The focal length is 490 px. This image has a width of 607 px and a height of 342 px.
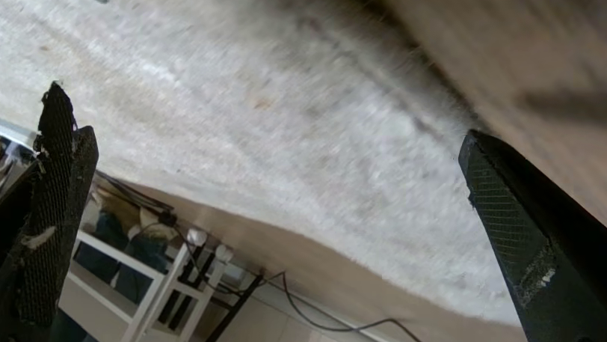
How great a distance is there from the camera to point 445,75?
0.140 m

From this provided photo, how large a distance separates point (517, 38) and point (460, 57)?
16 millimetres

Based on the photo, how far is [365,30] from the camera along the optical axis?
0.437 feet

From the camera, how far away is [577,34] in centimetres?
10.7

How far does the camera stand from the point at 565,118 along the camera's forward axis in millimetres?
137

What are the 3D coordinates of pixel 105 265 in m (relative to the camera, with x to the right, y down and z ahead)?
(-0.679, 0.323, 1.586)

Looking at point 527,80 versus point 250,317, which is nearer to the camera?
point 527,80

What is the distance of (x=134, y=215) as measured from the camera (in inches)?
74.39

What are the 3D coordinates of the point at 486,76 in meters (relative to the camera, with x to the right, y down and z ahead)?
(0.047, -0.025, 0.133)

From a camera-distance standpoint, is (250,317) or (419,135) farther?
(250,317)

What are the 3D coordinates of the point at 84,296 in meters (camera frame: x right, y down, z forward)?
(-0.727, 0.419, 1.532)

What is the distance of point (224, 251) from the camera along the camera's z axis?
1.472 m

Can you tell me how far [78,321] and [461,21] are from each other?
5.661 ft

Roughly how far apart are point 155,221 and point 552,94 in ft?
5.189

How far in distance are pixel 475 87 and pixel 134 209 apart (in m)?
1.891

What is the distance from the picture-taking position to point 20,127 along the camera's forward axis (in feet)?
3.066

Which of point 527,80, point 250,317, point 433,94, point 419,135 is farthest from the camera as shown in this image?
point 250,317

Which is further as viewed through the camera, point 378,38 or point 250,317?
point 250,317

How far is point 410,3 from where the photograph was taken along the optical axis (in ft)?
0.385

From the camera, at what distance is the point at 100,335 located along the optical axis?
1488mm

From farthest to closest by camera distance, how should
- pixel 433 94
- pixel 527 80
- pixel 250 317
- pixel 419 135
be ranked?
pixel 250 317, pixel 419 135, pixel 433 94, pixel 527 80

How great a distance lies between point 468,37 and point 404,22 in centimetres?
1.6
